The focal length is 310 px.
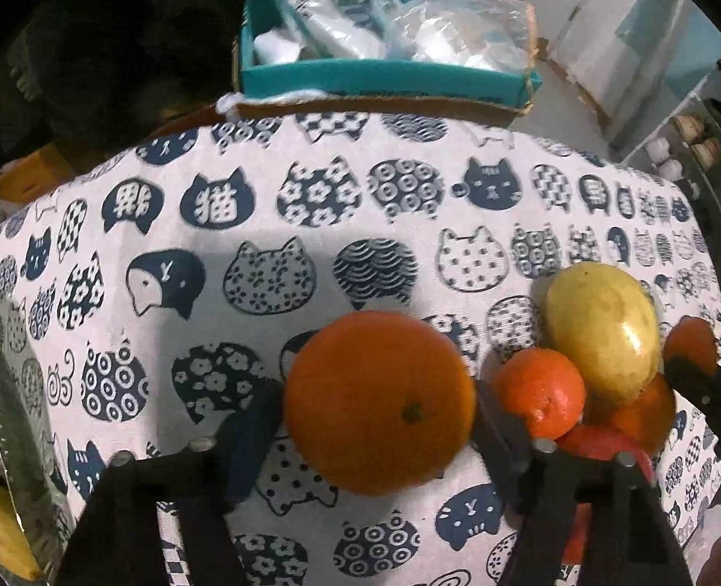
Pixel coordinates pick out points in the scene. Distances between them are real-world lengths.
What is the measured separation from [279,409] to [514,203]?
6.53 inches

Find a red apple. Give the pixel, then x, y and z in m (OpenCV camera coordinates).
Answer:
(604, 444), at (0.100, 0.062, 0.084)

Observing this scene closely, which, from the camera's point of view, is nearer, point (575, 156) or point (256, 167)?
point (256, 167)

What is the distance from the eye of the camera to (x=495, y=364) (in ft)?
0.47

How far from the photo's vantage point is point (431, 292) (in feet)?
0.48

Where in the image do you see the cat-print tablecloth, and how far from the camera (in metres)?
[275,215], 0.139 metres

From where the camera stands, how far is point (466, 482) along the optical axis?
4.81 inches

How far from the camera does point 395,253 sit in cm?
14.7

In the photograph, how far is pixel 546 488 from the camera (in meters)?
0.05

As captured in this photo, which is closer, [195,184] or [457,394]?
[457,394]

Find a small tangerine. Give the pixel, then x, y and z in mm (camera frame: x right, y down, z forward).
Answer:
(539, 394), at (73, 42, 105)

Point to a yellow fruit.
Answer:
[1, 529]

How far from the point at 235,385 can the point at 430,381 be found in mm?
80

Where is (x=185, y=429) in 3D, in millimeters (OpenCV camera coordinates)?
(-71, 54, 100)

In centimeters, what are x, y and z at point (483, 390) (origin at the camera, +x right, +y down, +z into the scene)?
(4.4, 3.5, 9.9)

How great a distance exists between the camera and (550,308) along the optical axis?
13.5 centimetres

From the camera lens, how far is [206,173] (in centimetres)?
13.4

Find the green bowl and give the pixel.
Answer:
(6, 389)

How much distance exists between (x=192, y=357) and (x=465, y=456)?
0.436ft

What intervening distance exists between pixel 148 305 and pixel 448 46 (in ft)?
1.23

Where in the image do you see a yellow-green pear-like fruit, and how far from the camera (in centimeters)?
[601, 330], 10.3 centimeters

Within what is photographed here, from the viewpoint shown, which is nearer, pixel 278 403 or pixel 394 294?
pixel 278 403

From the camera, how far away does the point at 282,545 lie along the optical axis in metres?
0.10
